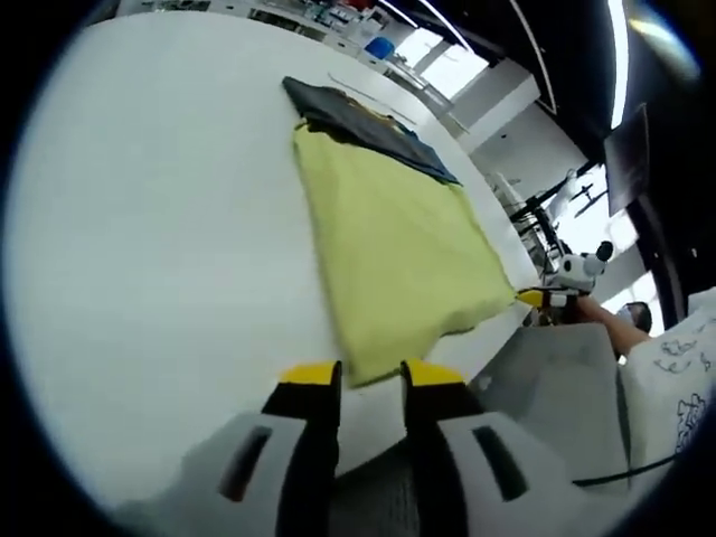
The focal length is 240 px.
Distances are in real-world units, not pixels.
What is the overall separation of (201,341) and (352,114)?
0.353 meters

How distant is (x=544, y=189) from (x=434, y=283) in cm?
503.2

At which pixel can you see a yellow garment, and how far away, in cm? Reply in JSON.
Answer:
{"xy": [392, 235], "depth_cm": 21.4}

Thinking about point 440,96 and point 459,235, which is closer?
point 459,235

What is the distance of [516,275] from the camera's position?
0.470 m

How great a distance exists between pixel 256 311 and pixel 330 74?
0.549 meters

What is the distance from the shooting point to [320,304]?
142mm

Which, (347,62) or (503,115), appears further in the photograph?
(503,115)

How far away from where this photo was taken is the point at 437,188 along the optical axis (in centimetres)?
36.8

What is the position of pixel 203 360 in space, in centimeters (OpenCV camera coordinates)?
(-7.8, 4.7, 8.4)

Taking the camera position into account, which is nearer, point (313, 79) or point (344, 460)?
point (344, 460)

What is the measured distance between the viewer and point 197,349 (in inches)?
3.35

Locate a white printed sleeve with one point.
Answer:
(677, 380)

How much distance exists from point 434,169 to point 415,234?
0.725ft

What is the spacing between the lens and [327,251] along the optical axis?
162 mm

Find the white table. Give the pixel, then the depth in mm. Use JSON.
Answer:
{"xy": [167, 225], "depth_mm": 98}

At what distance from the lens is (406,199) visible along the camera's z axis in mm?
274

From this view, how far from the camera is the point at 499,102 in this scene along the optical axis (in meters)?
2.989

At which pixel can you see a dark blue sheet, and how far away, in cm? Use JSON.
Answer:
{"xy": [358, 116], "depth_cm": 31.9}

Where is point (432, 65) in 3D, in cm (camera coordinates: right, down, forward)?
(167.4, -515.1, 440.9)

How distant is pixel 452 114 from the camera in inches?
144.79
